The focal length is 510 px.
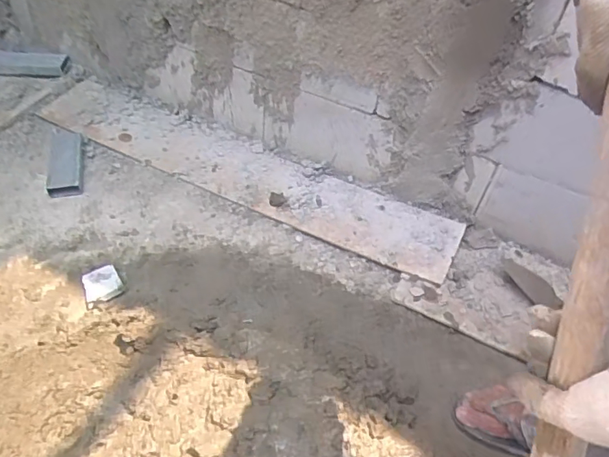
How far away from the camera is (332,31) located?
3.565 feet

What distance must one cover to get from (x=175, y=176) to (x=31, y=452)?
68.1 centimetres

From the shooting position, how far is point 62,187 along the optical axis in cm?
121.4

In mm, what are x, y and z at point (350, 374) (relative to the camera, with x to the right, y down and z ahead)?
(82, 261, 911)

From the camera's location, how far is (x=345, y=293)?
3.684ft

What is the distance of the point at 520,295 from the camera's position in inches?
44.72

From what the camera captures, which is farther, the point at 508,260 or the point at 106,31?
the point at 106,31

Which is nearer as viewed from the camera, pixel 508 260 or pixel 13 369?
pixel 13 369

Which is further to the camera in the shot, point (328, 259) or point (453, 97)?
point (328, 259)

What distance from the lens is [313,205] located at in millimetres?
1263

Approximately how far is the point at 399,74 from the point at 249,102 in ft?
1.33

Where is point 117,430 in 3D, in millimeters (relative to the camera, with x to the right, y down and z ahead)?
(-309, 334, 843)

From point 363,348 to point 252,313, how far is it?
0.775ft

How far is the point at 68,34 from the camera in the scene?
4.616 feet

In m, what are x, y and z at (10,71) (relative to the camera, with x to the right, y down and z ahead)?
(-0.828, -0.442, 1.438)

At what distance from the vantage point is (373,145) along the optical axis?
4.037 ft

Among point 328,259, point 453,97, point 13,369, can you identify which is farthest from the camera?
point 328,259

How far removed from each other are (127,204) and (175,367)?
44.7cm

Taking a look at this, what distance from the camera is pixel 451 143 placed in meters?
1.12

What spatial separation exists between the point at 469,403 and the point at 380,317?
0.24m

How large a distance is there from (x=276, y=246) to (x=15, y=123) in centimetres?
78.6

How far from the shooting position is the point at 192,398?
880 mm

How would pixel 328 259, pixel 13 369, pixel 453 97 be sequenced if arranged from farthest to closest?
pixel 328 259 > pixel 453 97 > pixel 13 369
